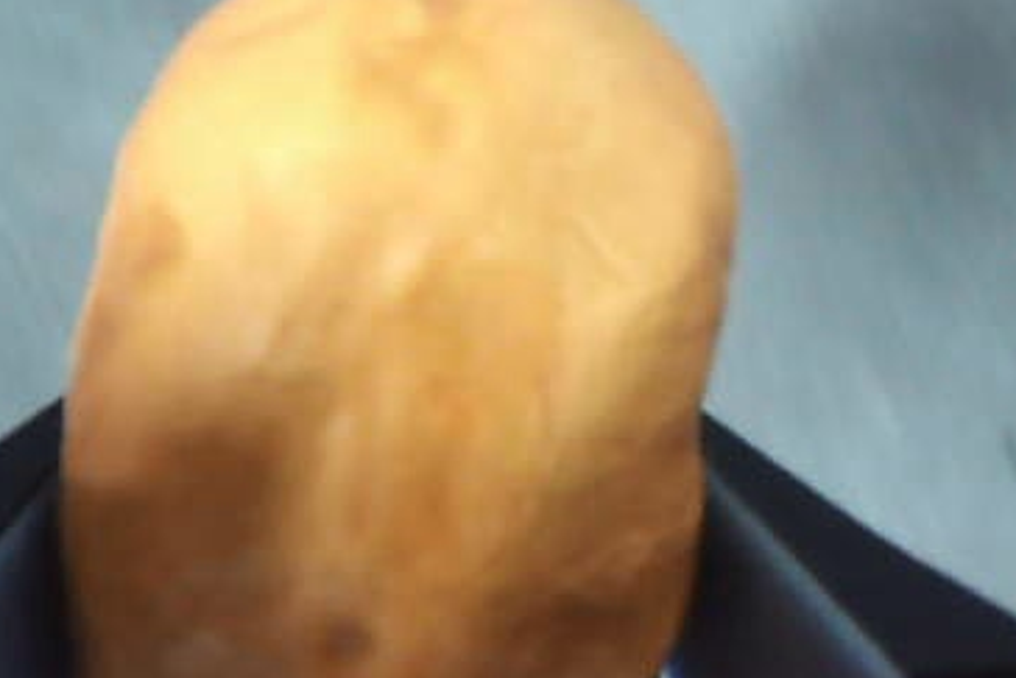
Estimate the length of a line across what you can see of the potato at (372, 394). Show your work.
True span ≈ 4.9 cm
Opposite edges: (73, 360), (697, 431)
Span in pixels = sqrt((697 - 73)^2 + (431 - 360)^2) = 628 px
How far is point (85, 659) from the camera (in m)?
0.102
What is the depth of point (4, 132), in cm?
35.3
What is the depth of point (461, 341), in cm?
8.5
